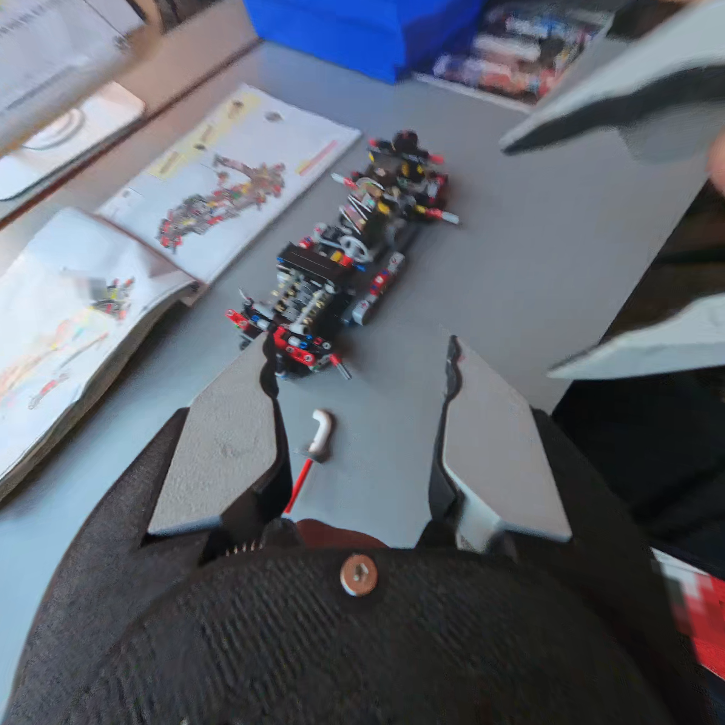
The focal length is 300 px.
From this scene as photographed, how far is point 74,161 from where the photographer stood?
0.394 m

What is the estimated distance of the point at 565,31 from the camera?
375 mm

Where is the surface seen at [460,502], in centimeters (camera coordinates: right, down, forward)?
(2.2, 3.1, 6.8)

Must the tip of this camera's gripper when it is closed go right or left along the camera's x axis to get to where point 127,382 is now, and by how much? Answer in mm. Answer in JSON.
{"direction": "left", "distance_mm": 202}

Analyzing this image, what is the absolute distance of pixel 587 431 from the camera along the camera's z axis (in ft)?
0.995

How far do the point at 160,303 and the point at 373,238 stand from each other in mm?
191

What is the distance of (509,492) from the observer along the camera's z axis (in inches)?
2.61

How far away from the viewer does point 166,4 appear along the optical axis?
6.025 ft

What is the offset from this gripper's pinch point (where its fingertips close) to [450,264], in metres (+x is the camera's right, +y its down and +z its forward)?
(0.078, -0.072, 0.117)

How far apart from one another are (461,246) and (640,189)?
170mm

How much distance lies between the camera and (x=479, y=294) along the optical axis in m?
0.255

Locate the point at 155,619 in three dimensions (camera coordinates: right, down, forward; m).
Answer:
(-0.031, 0.038, 0.045)

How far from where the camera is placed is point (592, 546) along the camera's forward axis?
57mm

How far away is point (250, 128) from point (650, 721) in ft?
1.639

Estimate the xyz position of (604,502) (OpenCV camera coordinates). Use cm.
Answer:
(5.1, 3.0, 6.4)

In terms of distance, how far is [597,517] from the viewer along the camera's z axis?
0.062 meters

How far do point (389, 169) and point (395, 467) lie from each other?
229 millimetres

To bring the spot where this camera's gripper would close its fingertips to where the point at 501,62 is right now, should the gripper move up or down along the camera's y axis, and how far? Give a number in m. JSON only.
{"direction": "up", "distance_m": 0.347}

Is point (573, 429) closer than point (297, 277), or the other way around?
point (297, 277)

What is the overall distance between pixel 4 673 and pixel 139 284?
0.280 m

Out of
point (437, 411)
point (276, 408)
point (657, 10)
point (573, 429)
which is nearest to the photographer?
point (276, 408)

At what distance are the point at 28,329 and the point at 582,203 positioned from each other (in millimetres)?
521

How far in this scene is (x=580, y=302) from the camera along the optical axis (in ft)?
0.795

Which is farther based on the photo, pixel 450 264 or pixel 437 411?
pixel 450 264

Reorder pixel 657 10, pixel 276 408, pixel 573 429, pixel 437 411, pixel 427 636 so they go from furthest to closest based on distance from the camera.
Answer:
1. pixel 657 10
2. pixel 573 429
3. pixel 437 411
4. pixel 276 408
5. pixel 427 636

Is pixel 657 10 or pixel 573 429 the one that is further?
pixel 657 10

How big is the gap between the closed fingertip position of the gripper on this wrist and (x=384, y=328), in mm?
104
